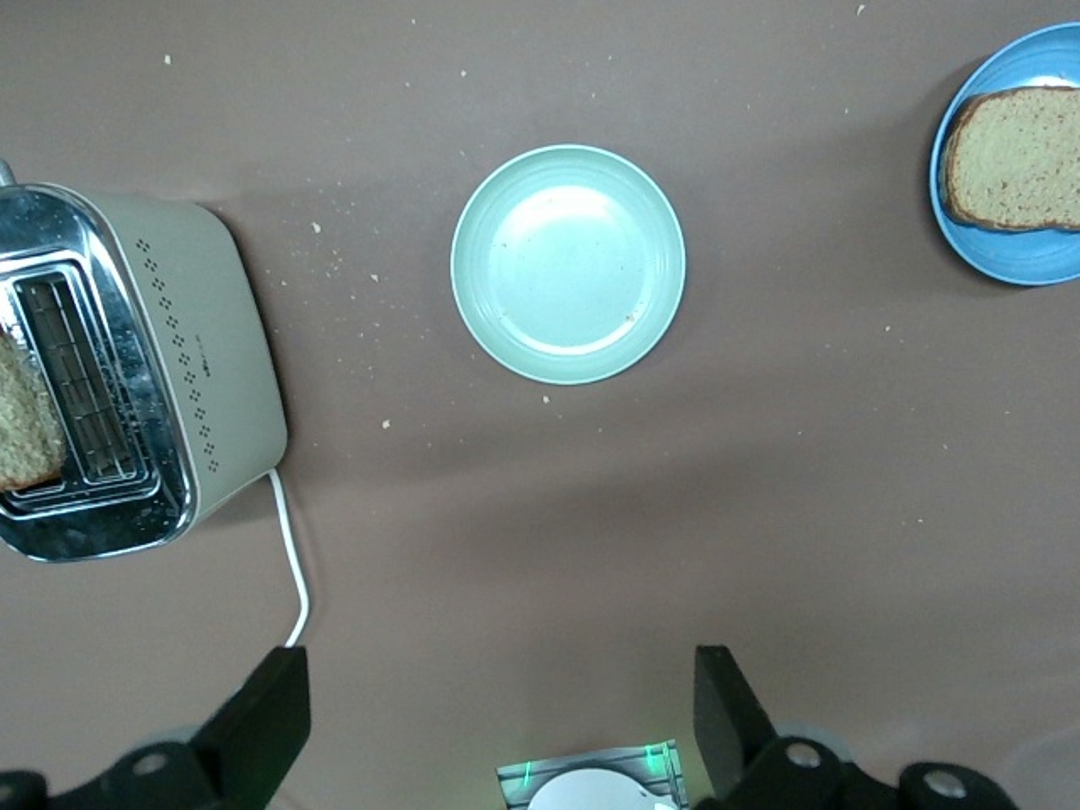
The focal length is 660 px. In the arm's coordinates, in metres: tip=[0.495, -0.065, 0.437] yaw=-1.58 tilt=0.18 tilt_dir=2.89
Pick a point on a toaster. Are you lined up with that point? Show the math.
Toaster: at (125, 291)
Spot straight below the gripper: (555, 352)
Error right in the image ≈ -0.267 m
Error up in the image ≈ 0.074 m
Image right, in the arm's axes = (cos(yaw), sin(yaw)) = (cos(-1.58), sin(-1.58)) = (-0.009, -1.000)
Image up, in the arm's axes = (-sin(yaw), cos(yaw)) = (1.000, -0.009)
Move = error right · image right + error up · image up = -0.267 · (-0.009, -1.000) + 0.074 · (1.000, -0.009) = (0.076, 0.266) m
Target = tip + move = (0.495, -0.065) + (0.076, 0.266) = (0.571, 0.201) m
Distance to move = √(0.076² + 0.266²) = 0.277 m
Lined up (within 0.02 m)? 0.277 ≥ 0.02, so no
